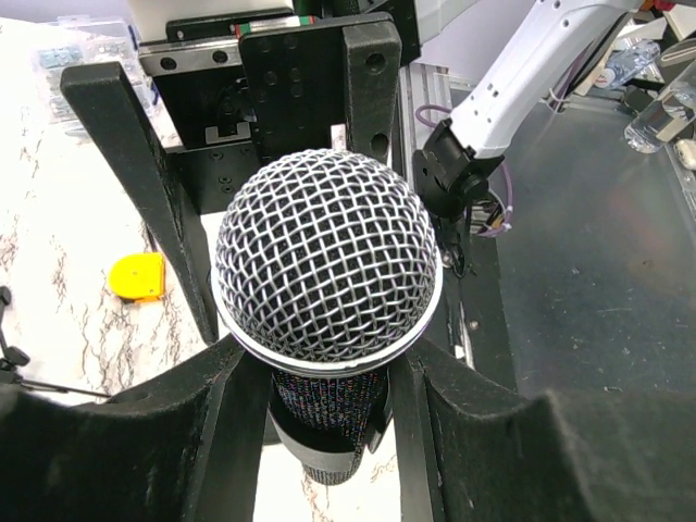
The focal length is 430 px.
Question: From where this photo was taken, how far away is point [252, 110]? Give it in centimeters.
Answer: 20 cm

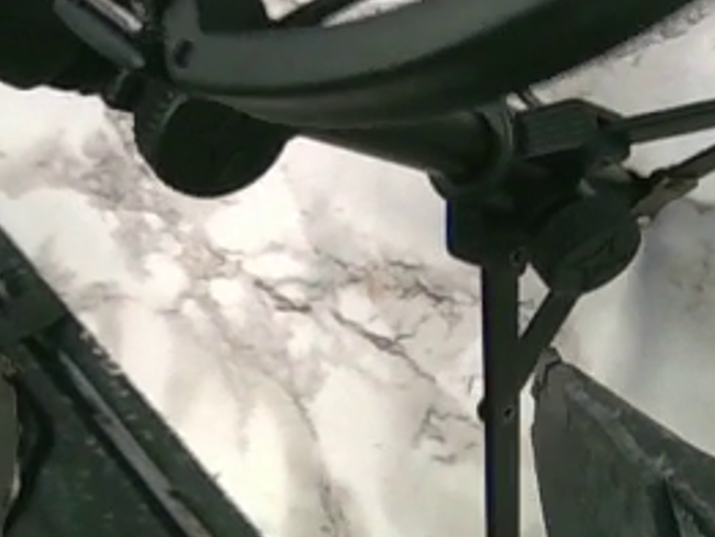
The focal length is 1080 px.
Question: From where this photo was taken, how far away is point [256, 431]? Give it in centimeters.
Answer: 36 cm

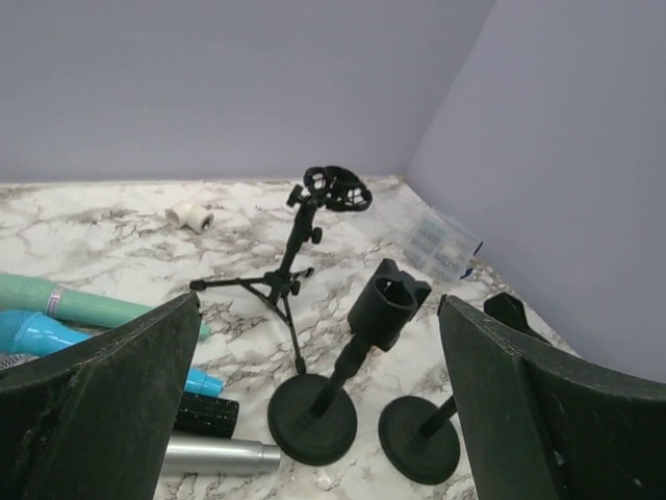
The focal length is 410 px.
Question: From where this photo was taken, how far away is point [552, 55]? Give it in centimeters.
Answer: 79 cm

